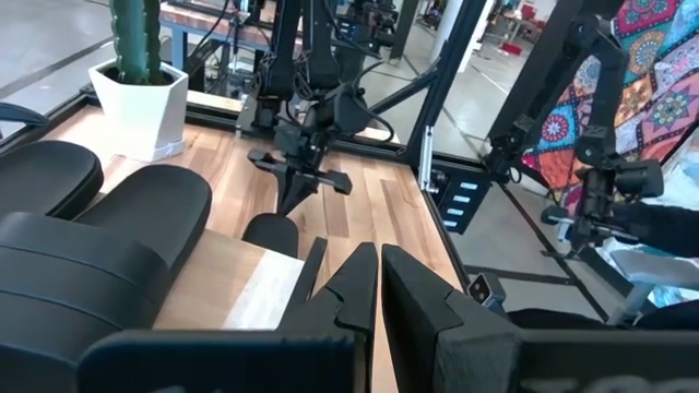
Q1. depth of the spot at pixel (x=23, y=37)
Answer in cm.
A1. The depth is 275 centimetres.

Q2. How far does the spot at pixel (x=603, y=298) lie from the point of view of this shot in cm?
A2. Close to 202 centimetres.

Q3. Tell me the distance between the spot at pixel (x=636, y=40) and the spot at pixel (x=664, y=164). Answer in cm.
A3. Estimated: 94 centimetres.

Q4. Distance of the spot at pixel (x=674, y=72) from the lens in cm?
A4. That's 188 centimetres.

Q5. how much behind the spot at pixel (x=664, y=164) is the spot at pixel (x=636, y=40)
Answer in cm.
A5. Looks like 41 centimetres.

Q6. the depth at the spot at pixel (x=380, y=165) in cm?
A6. 84 centimetres or so.

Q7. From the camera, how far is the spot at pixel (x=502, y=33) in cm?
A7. 472 centimetres, roughly.

